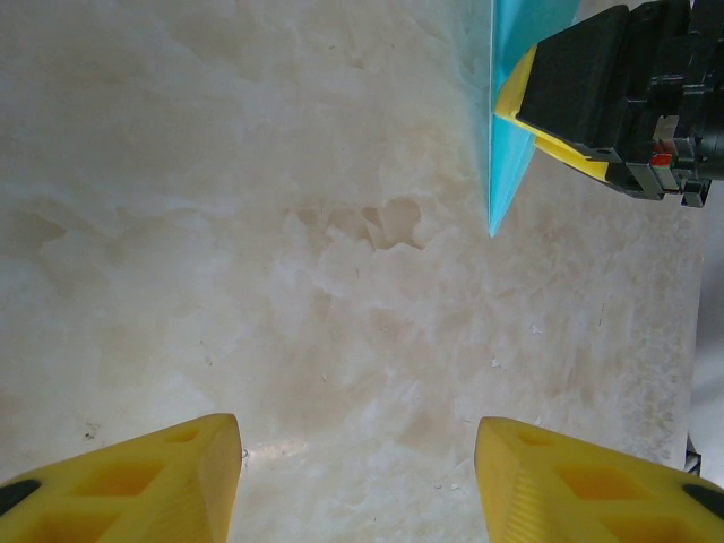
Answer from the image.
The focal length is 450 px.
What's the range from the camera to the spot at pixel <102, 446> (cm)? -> approximately 14.7 cm
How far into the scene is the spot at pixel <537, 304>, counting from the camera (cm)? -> approximately 32.3 cm
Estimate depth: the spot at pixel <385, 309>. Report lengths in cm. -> approximately 22.6 cm
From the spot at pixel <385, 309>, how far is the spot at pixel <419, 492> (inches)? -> approximately 4.4 in
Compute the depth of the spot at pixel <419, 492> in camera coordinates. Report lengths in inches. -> approximately 9.9 in
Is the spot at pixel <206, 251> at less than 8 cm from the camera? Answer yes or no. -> no
